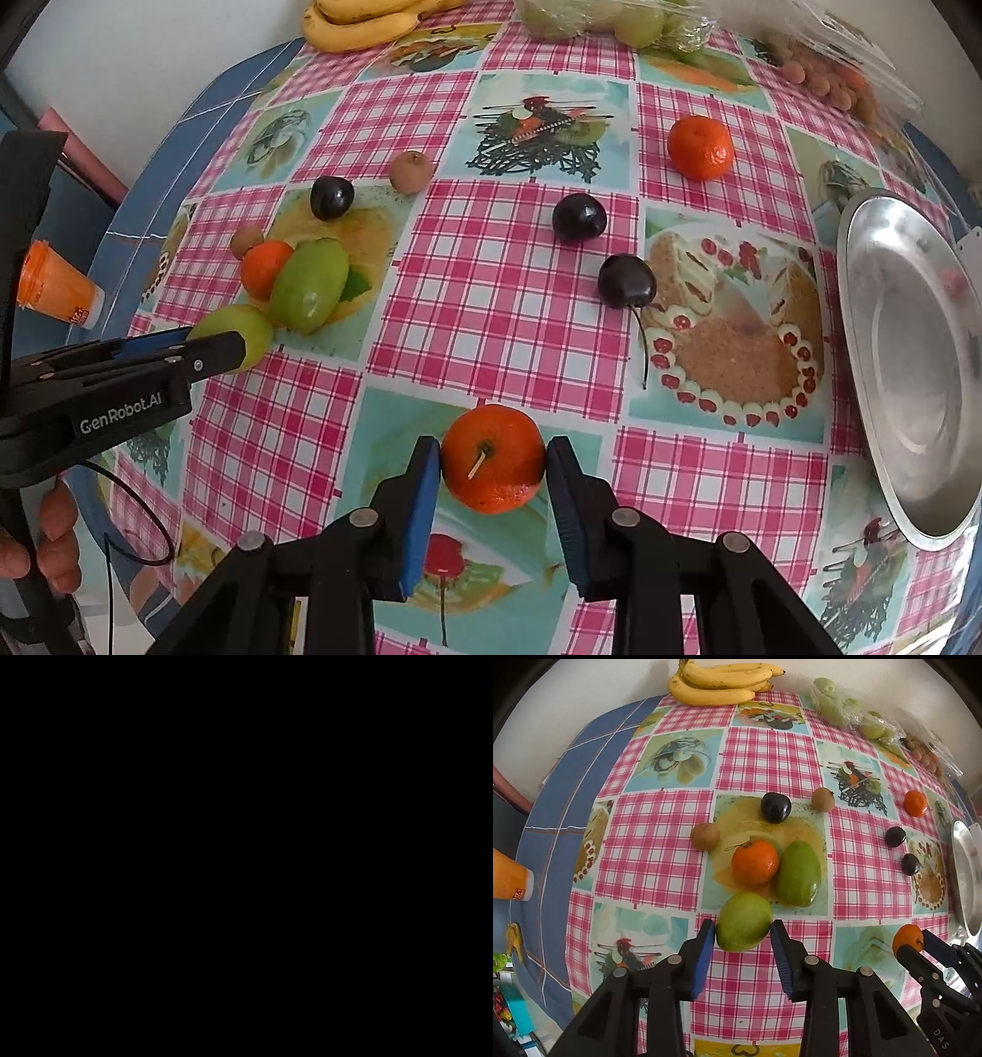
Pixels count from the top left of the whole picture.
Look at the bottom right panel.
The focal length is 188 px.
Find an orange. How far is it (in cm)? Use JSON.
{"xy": [755, 861], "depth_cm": 13.3}
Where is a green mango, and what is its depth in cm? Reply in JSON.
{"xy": [744, 921], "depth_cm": 10.8}
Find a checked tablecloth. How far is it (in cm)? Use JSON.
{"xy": [657, 830], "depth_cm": 17.4}
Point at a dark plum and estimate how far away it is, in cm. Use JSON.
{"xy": [775, 808], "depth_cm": 15.7}
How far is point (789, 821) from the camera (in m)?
0.17
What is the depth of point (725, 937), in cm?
10.9
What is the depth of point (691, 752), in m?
0.20
